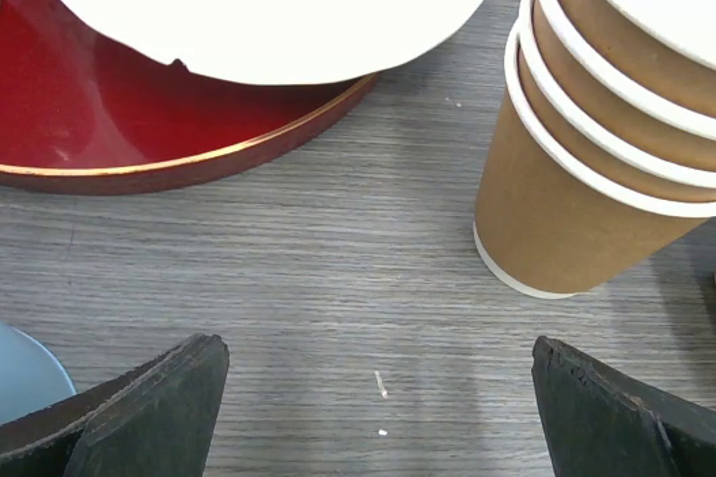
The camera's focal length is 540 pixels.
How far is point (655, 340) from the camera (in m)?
0.221
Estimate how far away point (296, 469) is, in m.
0.184
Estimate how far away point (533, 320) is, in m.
0.218
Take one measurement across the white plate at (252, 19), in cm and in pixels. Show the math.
Actual size ≈ 15.0 cm
Edge pixels: (82, 19), (466, 19)
Size in pixels = 466 - 82 = 384 px
